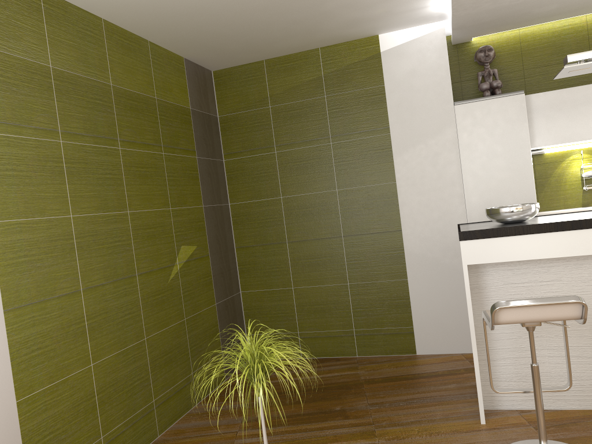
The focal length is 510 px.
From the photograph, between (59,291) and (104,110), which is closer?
(59,291)

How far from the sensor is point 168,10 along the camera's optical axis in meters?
3.31

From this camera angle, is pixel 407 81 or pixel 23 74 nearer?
pixel 23 74

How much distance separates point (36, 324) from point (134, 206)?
1.09 m

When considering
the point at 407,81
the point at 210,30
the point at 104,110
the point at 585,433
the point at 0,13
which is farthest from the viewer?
the point at 407,81

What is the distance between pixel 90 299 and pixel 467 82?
11.8 ft

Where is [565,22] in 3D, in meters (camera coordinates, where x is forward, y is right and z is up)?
(4.34, 2.28, 1.68)

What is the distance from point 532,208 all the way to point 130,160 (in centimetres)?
256

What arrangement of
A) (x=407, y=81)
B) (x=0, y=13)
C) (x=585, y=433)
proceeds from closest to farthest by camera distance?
(x=0, y=13) < (x=585, y=433) < (x=407, y=81)

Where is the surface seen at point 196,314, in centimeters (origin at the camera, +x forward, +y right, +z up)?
(403, -78, -72)

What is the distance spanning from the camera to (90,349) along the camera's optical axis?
287cm

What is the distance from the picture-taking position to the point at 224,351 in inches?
90.7

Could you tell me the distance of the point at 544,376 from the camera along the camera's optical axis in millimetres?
3067

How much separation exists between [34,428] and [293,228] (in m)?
2.70

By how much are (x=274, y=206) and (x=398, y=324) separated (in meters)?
1.51

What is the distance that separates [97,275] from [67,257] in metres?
0.25

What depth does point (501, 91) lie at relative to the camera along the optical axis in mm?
4235

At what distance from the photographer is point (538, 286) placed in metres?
3.05

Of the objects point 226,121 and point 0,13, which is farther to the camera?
point 226,121

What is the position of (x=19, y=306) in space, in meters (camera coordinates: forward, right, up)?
(2.45, -1.32, -0.40)

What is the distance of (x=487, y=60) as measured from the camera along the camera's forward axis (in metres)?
4.33

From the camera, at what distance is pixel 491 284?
3123 mm

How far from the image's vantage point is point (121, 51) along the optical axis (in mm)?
3455
